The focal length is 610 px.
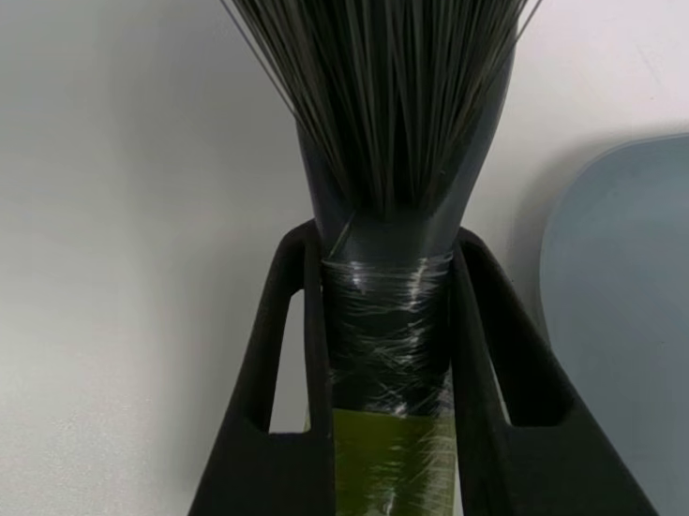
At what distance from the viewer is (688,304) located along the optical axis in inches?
7.10

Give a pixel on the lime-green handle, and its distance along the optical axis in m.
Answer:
[393,468], 0.105 m

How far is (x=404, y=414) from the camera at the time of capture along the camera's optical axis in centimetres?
10.5

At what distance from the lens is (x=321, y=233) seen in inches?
4.12

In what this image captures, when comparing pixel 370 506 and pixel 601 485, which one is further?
pixel 370 506

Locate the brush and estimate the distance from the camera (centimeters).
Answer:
[387, 65], 8.2 centimeters

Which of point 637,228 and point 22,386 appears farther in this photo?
point 637,228

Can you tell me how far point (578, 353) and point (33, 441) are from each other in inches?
5.61

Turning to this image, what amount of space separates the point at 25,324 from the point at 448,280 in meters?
0.11

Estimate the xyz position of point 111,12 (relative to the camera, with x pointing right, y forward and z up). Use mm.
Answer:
(-68, 175, 71)

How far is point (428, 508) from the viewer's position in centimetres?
10.7

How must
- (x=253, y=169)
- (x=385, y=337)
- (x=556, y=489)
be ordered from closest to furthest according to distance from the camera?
(x=556, y=489)
(x=385, y=337)
(x=253, y=169)

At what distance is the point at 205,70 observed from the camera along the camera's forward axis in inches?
6.93

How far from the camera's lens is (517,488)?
0.07 metres

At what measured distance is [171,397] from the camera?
0.15 m

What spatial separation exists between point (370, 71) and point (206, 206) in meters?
0.09

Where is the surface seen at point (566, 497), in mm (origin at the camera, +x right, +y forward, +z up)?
(25, 68, -27)

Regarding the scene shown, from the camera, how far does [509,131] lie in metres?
0.19

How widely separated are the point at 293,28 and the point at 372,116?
0.052ft
